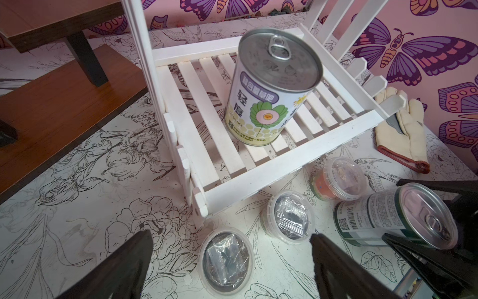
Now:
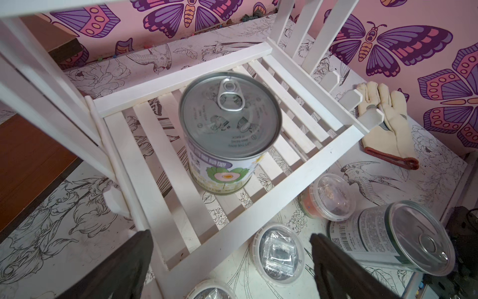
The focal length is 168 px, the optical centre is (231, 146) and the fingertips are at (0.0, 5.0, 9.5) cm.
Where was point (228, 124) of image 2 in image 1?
[277, 67]
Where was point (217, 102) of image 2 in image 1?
[268, 50]
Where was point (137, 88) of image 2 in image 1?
[183, 47]
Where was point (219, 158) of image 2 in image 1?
[271, 88]
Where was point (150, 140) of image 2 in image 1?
[193, 96]
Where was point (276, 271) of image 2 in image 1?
[287, 230]
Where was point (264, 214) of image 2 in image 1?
[289, 165]
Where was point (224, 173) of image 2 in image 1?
[267, 110]
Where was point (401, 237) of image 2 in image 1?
[409, 213]
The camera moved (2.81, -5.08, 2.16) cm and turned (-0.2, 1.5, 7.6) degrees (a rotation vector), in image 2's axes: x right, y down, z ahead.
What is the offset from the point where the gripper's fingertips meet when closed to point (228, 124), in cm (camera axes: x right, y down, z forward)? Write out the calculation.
Match in image 1: (277, 67)
Lens distortion: small
With the camera's turn undone = (277, 67) rotated by (0.2, -1.5, -7.6) degrees = (262, 62)
Parallax in y = 62 − 124 = -62 px
Pixels from centre = 62 − 146 = -84 px
Depth = (focal length × move down − pixels from centre × move ahead) / parallax = (168 × (-5.08) − (-84) × 2.16) / (-62) = (-853.44 − (-181.44)) / (-62) = -672 / (-62) = 10.8 cm
Right of the camera = (x − centre x) × depth / focal length = (228 − 231) × 10.8 / 168 = -0.2 cm
Down from the camera = (y − centre y) × depth / focal length = (124 − 146) × 10.8 / 168 = -1.4 cm
Offset = (right, down, depth) − fingertips = (-0.2, -1.4, 10.8) − (0.0, 5.0, 9.5) = (-0.2, -6.4, 1.3) cm
Between the fingers? no
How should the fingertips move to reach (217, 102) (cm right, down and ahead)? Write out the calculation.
Match in image 1: (268, 50)
Lens distortion: small, but non-square pixels can throw off triangulation
Depth ≈ 12.5 cm
Right of the camera ≈ -1.1 cm
Down from the camera ≈ -3.1 cm
Offset = (right, down, depth) − fingertips = (-1.1, -3.1, 12.5) − (0.0, 5.0, 9.5) = (-1.1, -8.1, 3.0) cm
Between the fingers? no
